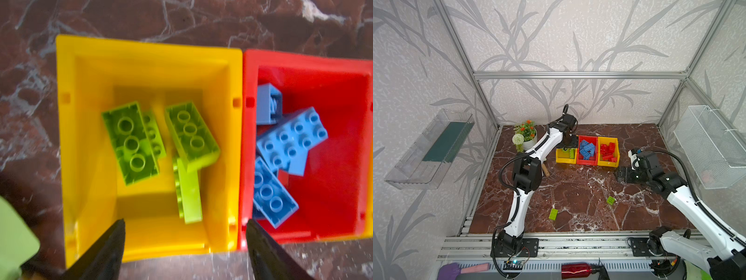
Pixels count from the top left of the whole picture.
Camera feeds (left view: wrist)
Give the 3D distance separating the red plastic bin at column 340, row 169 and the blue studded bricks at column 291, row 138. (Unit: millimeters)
55 mm
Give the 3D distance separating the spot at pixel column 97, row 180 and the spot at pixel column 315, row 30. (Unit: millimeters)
299 mm
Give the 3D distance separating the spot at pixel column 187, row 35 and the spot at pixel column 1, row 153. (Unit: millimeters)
230 mm
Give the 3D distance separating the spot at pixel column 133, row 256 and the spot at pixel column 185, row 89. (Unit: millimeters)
167 mm
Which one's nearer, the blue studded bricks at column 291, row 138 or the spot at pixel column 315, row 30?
The blue studded bricks at column 291, row 138
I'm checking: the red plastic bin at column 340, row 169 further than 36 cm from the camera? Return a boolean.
False
